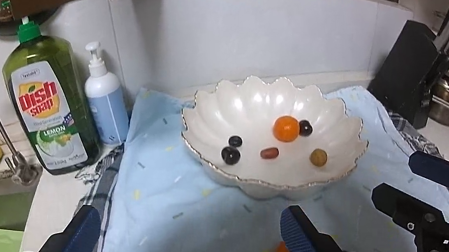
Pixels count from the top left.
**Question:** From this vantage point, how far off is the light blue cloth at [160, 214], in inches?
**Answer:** Around 12.4in.

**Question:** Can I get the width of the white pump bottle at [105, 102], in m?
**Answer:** Around 0.059m.

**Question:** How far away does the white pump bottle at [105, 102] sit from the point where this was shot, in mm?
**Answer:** Around 380mm.

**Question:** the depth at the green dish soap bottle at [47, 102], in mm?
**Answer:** Around 316mm.

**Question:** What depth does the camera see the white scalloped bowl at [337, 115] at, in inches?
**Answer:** Around 15.0in.

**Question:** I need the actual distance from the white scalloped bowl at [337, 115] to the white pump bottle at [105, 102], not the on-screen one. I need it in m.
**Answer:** Around 0.386m.

